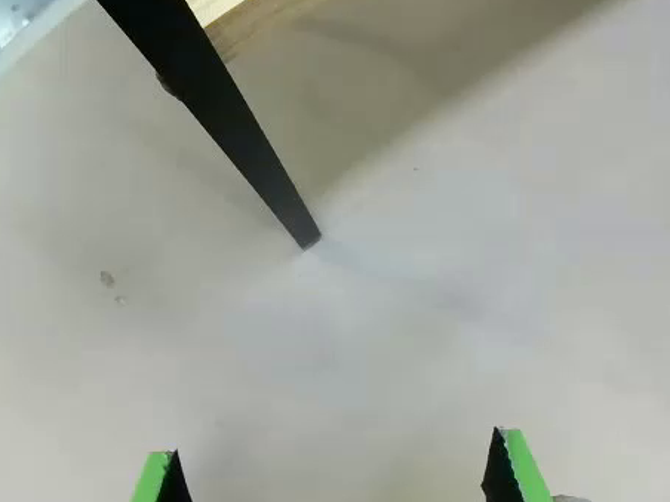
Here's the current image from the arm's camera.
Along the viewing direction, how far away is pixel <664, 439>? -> roughly 8.4 inches
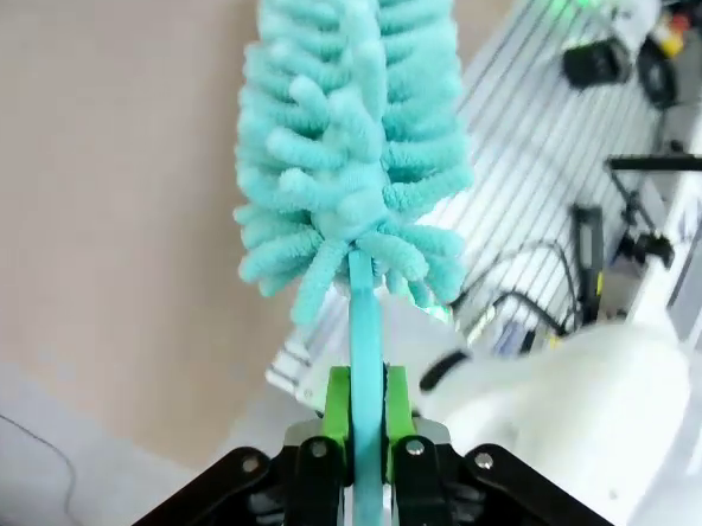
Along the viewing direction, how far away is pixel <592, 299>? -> roughly 27.1 inches
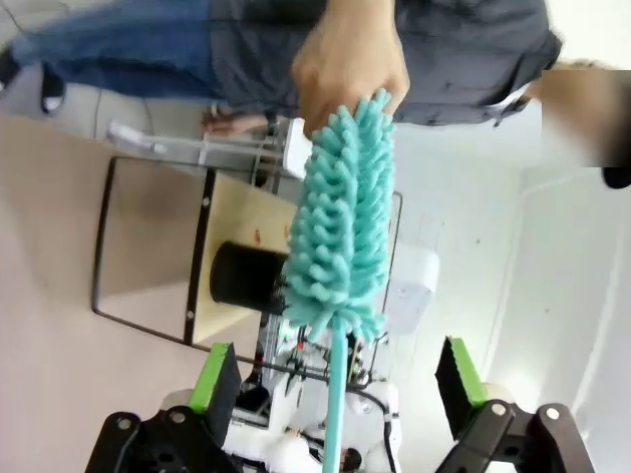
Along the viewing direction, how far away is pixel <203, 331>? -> roughly 16.2 inches
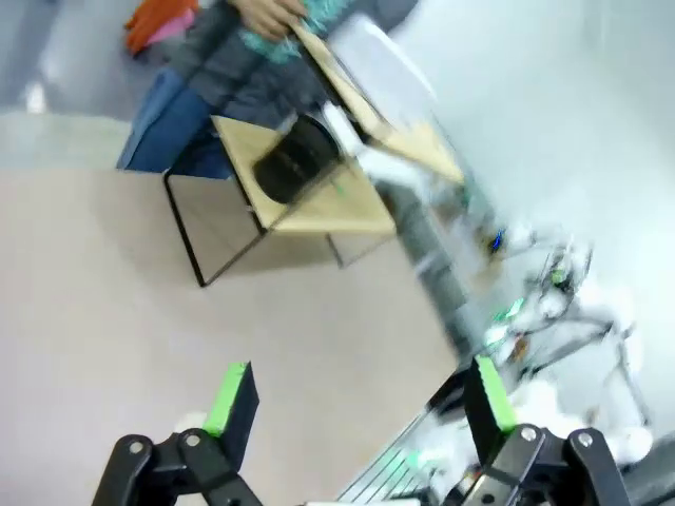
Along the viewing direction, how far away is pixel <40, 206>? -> roughly 15.4 inches
